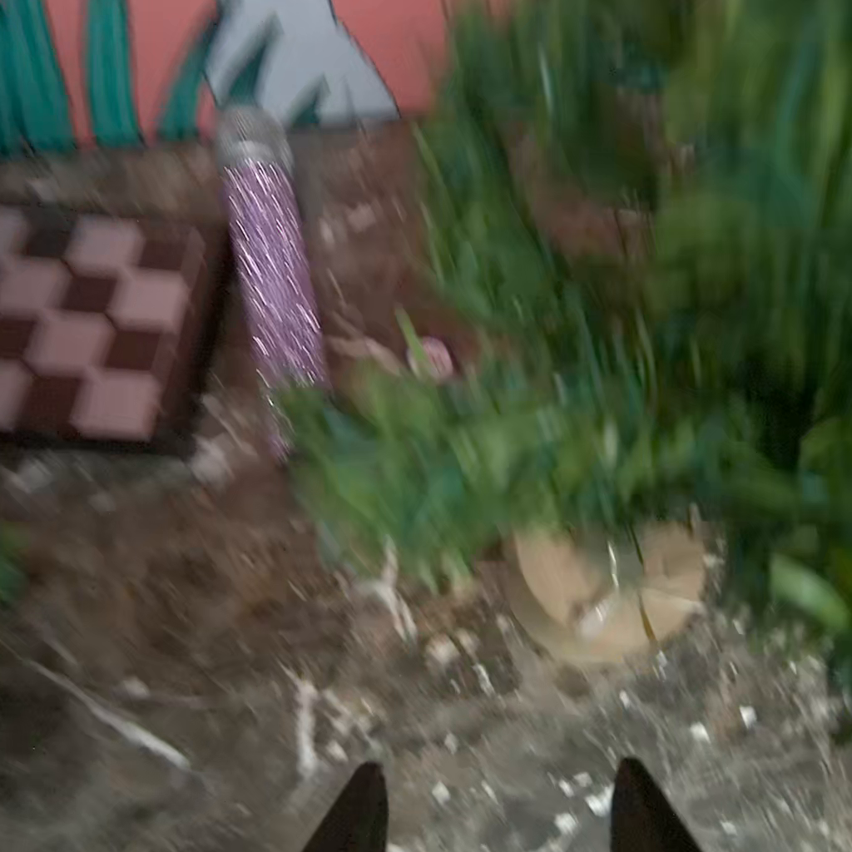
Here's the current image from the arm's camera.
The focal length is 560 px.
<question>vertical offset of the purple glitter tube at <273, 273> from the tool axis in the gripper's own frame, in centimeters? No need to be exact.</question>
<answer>4 cm up</answer>
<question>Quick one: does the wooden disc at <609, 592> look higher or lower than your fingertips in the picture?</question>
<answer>higher</answer>
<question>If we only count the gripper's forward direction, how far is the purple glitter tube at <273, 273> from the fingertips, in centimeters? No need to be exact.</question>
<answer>28 cm</answer>
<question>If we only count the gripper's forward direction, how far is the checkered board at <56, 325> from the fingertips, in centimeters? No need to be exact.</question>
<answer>24 cm</answer>
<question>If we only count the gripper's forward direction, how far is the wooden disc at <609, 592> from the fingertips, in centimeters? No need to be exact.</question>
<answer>14 cm</answer>
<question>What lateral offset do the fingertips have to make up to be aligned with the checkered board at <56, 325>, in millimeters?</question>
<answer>237 mm to the left</answer>
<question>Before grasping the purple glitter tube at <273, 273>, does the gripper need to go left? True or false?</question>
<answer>true</answer>
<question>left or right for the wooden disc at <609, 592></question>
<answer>right</answer>
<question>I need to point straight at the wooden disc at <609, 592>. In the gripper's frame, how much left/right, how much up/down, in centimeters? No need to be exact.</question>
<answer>5 cm to the right, 7 cm down</answer>
